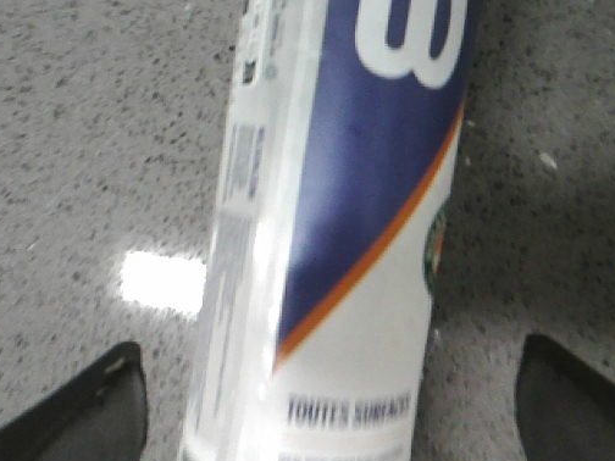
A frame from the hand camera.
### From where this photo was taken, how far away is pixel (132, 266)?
25.2 centimeters

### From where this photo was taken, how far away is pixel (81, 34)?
25.3 centimeters

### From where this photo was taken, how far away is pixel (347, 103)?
12.8 centimeters

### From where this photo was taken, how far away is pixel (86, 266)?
25.6 centimeters

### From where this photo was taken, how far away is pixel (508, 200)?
22.1 centimeters

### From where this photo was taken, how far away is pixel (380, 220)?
13.1 centimeters

